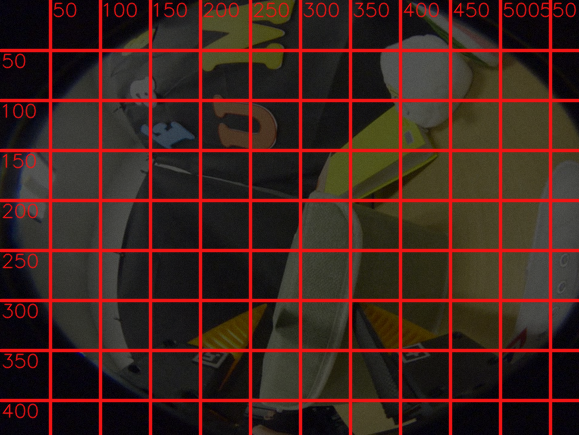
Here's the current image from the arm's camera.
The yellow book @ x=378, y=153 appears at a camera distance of 0.304 metres.
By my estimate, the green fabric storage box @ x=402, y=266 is 0.143 metres from the camera.
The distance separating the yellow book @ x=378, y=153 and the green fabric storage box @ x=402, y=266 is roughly 0.250 metres.
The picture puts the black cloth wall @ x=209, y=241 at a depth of 0.980 metres.
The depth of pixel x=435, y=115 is 0.169 metres.
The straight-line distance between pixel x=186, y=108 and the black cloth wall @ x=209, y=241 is 0.771 metres.
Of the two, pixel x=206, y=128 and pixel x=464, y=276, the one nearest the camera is pixel x=464, y=276.
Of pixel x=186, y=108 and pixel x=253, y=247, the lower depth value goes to pixel x=186, y=108.
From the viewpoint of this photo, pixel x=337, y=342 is 0.100 metres away.
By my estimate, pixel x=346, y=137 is 0.589 metres from the camera.
